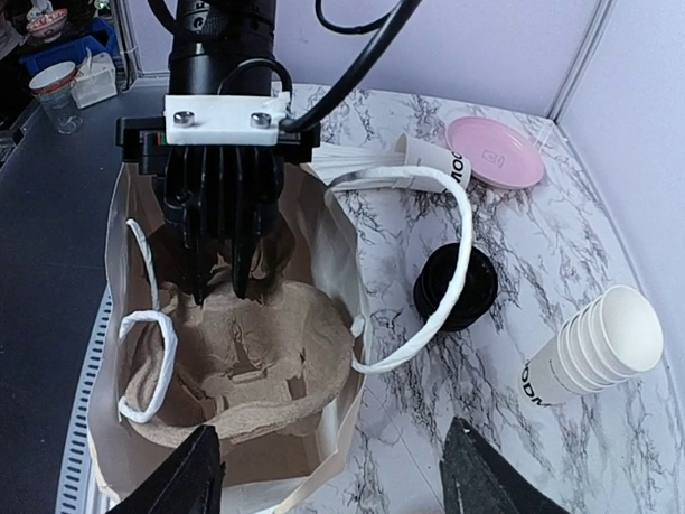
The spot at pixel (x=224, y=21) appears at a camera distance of 156 mm.
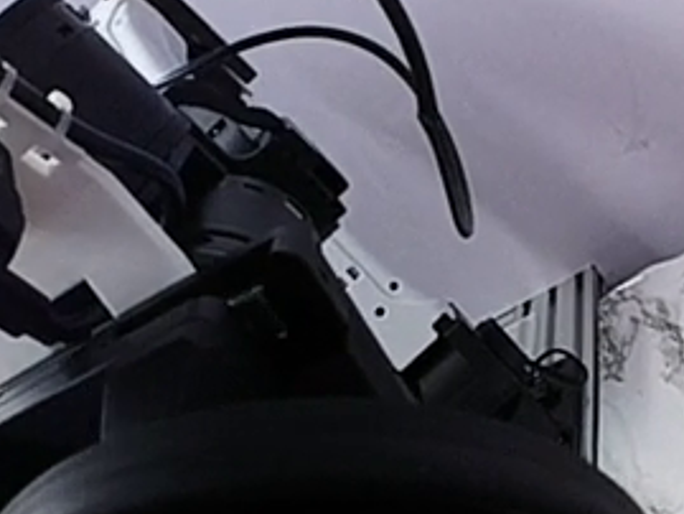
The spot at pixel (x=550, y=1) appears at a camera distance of 646 mm.
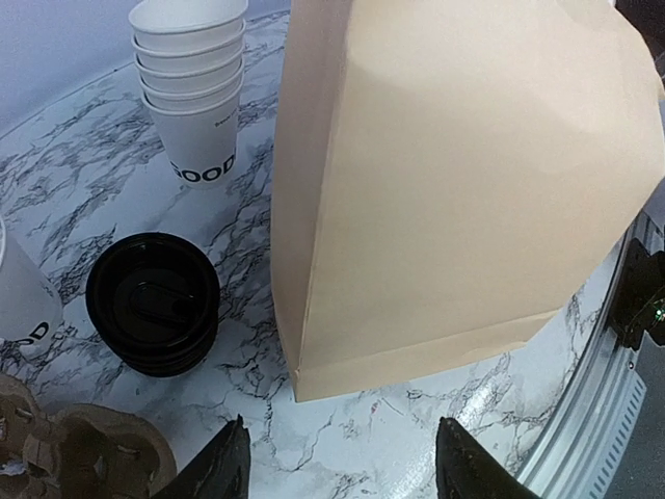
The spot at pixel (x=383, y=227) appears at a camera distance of 117 mm.
